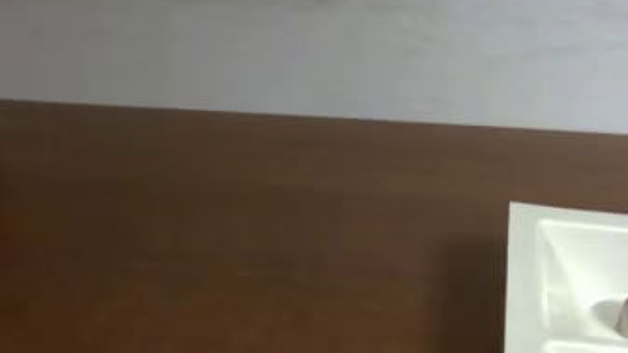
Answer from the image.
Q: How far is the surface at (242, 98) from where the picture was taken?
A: 66.8 centimetres
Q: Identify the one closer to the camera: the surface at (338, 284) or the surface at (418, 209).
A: the surface at (338, 284)
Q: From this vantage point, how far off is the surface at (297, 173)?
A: 53.9 centimetres
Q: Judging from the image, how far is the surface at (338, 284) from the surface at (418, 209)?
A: 11.2 centimetres
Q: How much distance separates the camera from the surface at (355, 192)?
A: 50.2 centimetres
